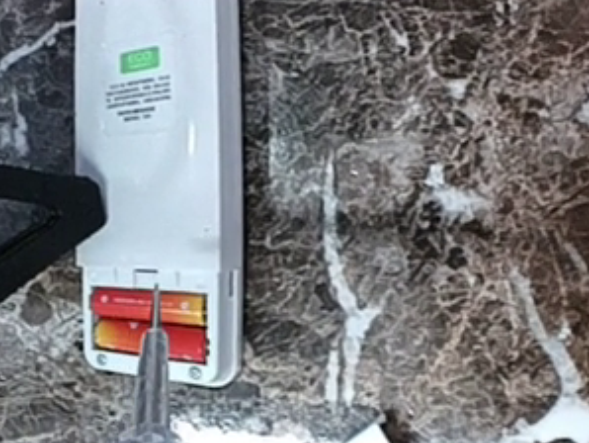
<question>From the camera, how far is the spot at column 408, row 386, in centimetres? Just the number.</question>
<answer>18.6</answer>
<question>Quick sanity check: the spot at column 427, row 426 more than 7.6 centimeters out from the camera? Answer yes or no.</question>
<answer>Yes.</answer>
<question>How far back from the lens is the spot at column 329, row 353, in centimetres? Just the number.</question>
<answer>19.5</answer>
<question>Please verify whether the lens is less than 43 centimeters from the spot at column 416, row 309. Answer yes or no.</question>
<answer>Yes.</answer>
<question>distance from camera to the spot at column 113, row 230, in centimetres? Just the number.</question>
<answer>20.6</answer>
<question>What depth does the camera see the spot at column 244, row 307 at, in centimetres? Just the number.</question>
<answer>20.6</answer>
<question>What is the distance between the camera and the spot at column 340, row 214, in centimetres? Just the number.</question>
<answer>19.5</answer>
